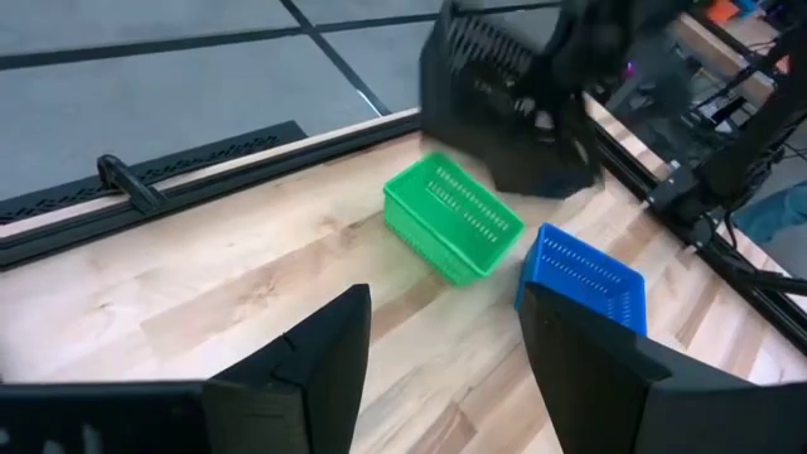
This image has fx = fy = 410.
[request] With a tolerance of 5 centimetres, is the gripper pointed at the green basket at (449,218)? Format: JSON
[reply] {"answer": false}
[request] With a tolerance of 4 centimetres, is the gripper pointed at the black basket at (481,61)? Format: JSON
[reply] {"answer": false}
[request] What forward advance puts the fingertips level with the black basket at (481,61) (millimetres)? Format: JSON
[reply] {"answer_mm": 254}
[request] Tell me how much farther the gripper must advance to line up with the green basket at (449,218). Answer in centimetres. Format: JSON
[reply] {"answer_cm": 42.5}
